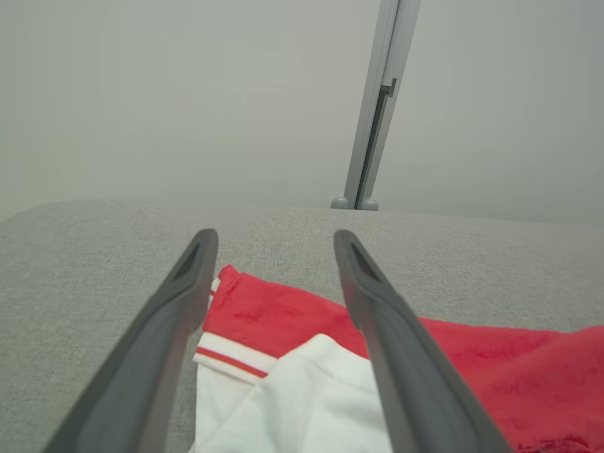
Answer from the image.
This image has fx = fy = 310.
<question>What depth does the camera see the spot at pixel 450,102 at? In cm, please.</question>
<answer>About 62.0 centimeters.</answer>
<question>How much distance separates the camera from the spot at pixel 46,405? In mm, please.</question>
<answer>Depth: 170 millimeters.</answer>
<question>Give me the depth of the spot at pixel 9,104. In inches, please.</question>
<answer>The camera is 23.7 inches from the spot at pixel 9,104.</answer>
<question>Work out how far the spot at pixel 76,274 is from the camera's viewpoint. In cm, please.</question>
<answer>Somewhere near 26.4 centimeters.</answer>
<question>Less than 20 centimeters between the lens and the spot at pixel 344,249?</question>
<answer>yes</answer>
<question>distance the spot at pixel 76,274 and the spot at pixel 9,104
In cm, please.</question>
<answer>62.6 centimeters or so.</answer>
